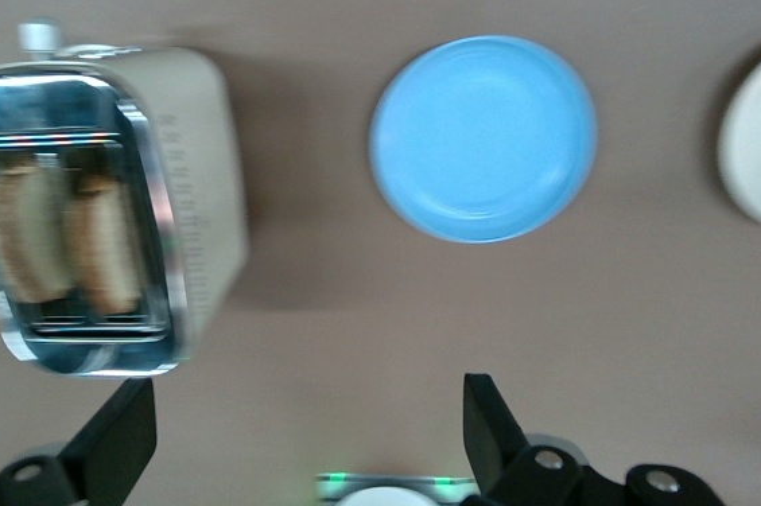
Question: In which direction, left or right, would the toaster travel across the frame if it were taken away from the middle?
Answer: Left

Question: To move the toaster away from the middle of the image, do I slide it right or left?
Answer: Left

